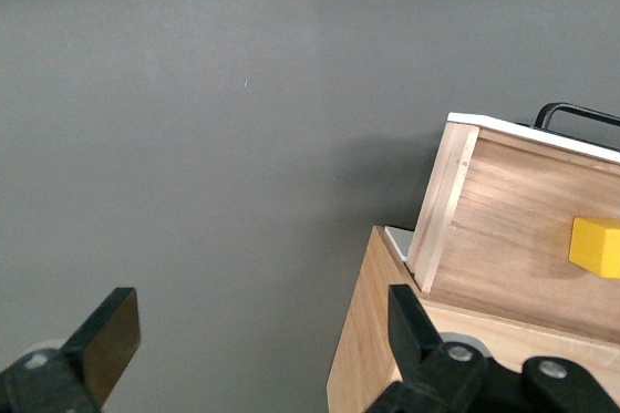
**What left-right shift would put the TCP in line with the yellow block at pixel 607,246?
A. 30 centimeters to the right
B. 30 centimeters to the left**
A

